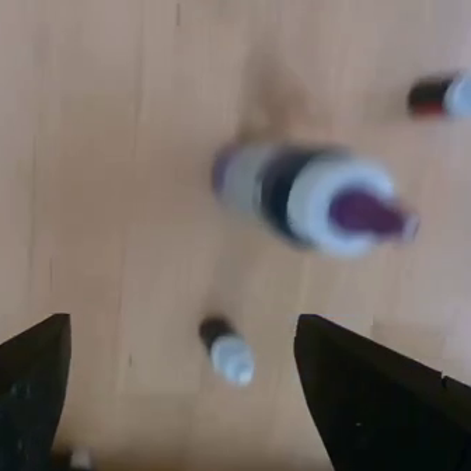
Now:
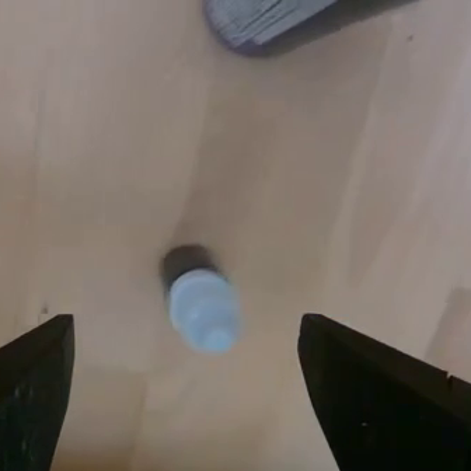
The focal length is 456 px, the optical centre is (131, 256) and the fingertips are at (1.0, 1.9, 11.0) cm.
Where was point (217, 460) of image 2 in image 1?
[241, 449]
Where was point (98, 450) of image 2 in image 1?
[165, 448]
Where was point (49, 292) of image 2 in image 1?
[132, 349]
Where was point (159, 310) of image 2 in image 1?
[201, 359]
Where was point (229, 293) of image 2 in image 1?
[243, 344]
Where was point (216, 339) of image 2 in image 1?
[239, 375]
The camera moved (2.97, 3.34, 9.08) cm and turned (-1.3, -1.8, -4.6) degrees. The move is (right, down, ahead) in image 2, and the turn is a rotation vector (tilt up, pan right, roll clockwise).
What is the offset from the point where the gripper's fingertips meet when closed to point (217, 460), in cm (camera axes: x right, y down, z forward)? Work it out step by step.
Same point in image 1: (241, 449)
Lens distortion: small
Corrected for the turn = (241, 449) rotated by (1.3, 1.8, 4.6) degrees = (240, 447)
Shift in x = 240 - 217 = 23 px
Pixels from centre = 240 - 131 = 109 px
Depth = (focal length * move right - pixels from centre * move ahead) / shift = (456 * 2.97 - 109 * 9.08) / 23 = (1354.32 - 989.72) / 23 = 364.6 / 23 = 15.9 cm
Right of the camera = (x - centre x) * depth / focal length = (217 - 131) * 15.9 / 456 = 3.0 cm
Down from the camera = (y - centre y) * depth / focal length = (460 - 256) * 15.9 / 456 = 7.1 cm
Offset = (right, down, depth) - fingertips = (3.0, 7.1, 15.9) - (1.0, 1.9, 11.0) = (2.0, 5.2, 4.9) cm
Between the fingers? no
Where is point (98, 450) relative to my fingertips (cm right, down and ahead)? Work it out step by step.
Same point in image 1: (165, 448)
Lens distortion: small
Corrected for the turn = (165, 448) rotated by (1.3, 1.8, 4.6) degrees = (164, 439)
Shift in x = 164 - 98 = 66 px
Pixels from centre = 164 - 131 = 33 px
Depth = (focal length * move right - pixels from centre * move ahead) / shift = (456 * 2.97 - 33 * 9.08) / 66 = (1354.32 - 299.64) / 66 = 1054.68 / 66 = 16.0 cm
Right of the camera = (x - centre x) * depth / focal length = (98 - 131) * 16.0 / 456 = -1.2 cm
Down from the camera = (y - centre y) * depth / focal length = (450 - 256) * 16.0 / 456 = 6.8 cm
Offset = (right, down, depth) - fingertips = (-1.2, 6.8, 16.0) - (1.0, 1.9, 11.0) = (-2.2, 4.9, 5.0) cm
Between the fingers? no
